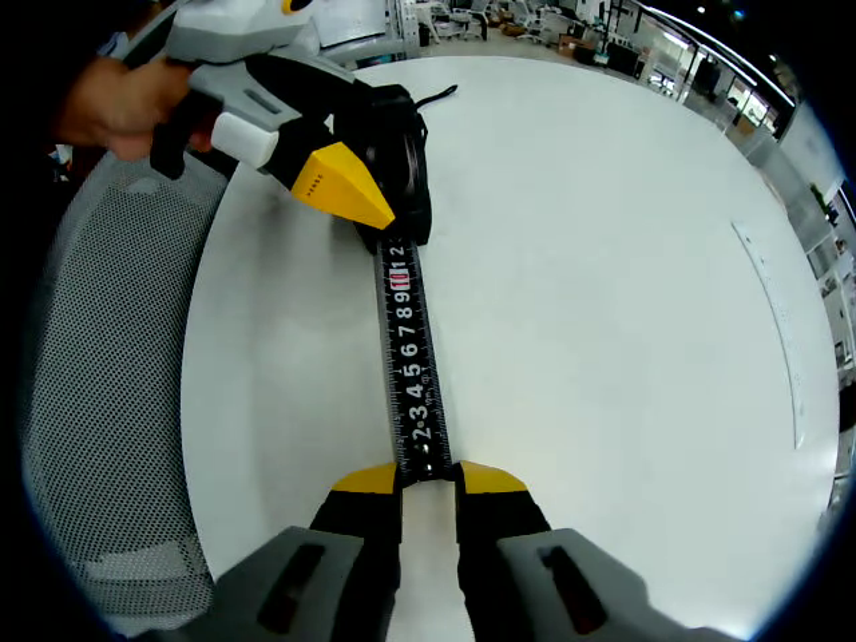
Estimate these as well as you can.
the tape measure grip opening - 0.9 in
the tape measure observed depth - 4.6 in
